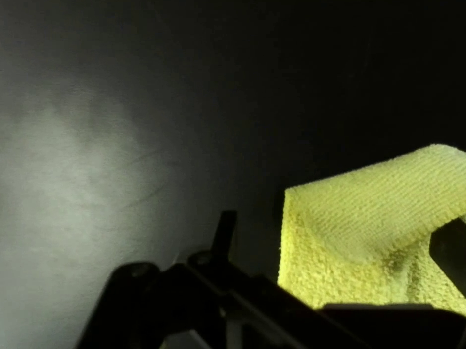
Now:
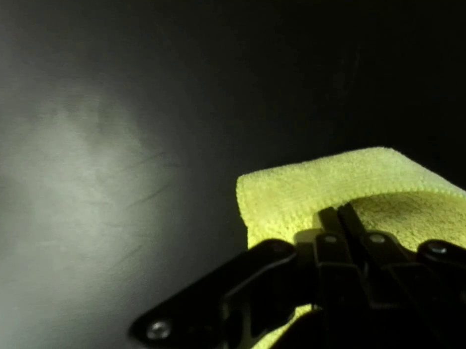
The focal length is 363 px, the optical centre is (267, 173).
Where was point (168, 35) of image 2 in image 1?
[165, 23]
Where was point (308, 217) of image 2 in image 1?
moved
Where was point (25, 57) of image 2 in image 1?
[9, 48]
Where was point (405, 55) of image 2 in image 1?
[421, 43]
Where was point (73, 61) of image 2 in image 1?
[61, 52]
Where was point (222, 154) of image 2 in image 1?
[224, 151]
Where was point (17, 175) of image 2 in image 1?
[1, 176]
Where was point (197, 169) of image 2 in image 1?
[196, 168]
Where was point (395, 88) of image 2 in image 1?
[410, 78]
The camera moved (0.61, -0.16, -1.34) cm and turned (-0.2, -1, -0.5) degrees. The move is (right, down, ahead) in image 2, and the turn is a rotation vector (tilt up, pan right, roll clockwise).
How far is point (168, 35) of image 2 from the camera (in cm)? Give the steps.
Same point in image 1: (165, 23)
Lens distortion: small
With the camera's turn undone = (165, 23) rotated by (0.2, 1, 0.5) degrees = (173, 21)
Parallax in y = 21 - 35 = -14 px
Pixels from centre = 21 - 173 = -152 px
Depth = (focal length * move down - pixels from centre * move ahead) / parallax = (363 * (-0.16) - (-152) * (-1.34)) / (-14) = (-58.08 - 203.68) / (-14) = -261.76 / (-14) = 18.7 cm
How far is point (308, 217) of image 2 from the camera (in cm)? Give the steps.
Same point in image 1: it moved, so can't triangulate
Depth by eye ~ 15.4 cm
